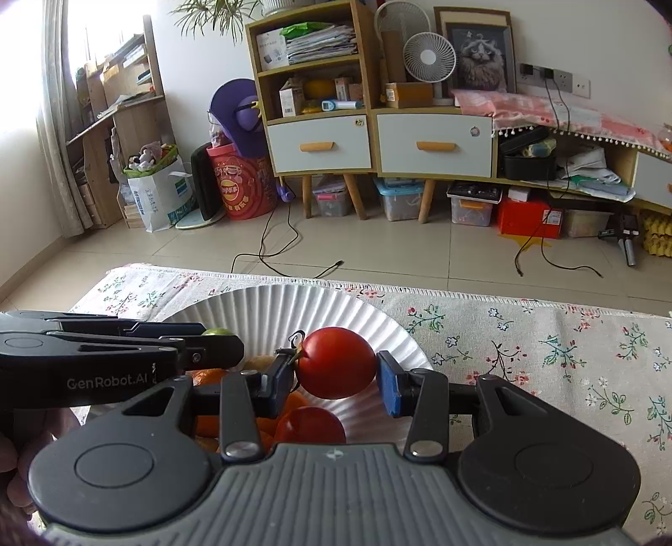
Q1. What's the depth of the spot at pixel [458, 169] in this frame?
A1. 871 millimeters.

Q2. From the camera's viewpoint, is the spot at pixel [326, 392] closer in than the spot at pixel [237, 240]?
A2. Yes.

Q3. Am I right that the spot at pixel [411, 72] is closer to the camera than the spot at pixel [318, 436], or not?
A3. No.

Q4. What distance separates the spot at pixel [431, 59] from the camera?
A4. 771 millimeters.

Q5. Give the depth of the spot at pixel [332, 219] relative to the camera.
A5. 1153 millimeters.

